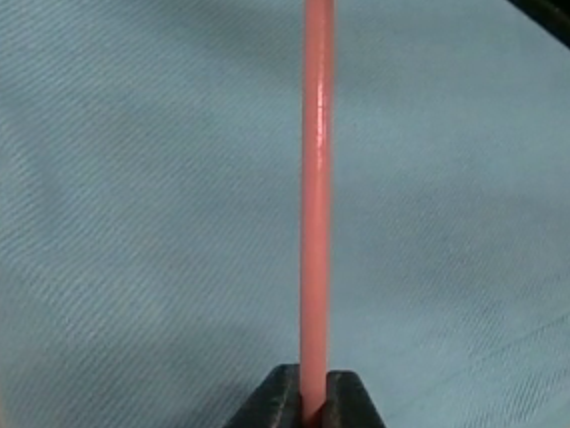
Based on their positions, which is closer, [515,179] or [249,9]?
[249,9]

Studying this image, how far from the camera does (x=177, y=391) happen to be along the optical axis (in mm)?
193

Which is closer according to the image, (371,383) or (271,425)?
(271,425)

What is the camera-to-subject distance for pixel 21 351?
18.0cm

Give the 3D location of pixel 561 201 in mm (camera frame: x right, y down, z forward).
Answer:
(105, -5, 292)

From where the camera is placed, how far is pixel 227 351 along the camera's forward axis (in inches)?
7.93

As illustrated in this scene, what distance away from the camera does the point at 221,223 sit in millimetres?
211

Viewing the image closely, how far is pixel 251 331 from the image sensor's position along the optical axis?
20.6 cm

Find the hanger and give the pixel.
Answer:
[317, 105]

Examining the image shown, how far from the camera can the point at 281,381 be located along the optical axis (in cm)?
13.3

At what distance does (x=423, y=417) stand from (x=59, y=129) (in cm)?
13.3

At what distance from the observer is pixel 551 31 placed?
0.293 feet

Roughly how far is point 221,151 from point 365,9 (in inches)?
3.09

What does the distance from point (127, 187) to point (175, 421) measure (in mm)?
60

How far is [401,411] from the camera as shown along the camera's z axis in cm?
23.1

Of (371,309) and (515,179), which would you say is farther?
(515,179)

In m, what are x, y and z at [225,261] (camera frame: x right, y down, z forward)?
(-0.016, 0.013, 0.208)

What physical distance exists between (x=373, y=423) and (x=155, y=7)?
0.475 ft
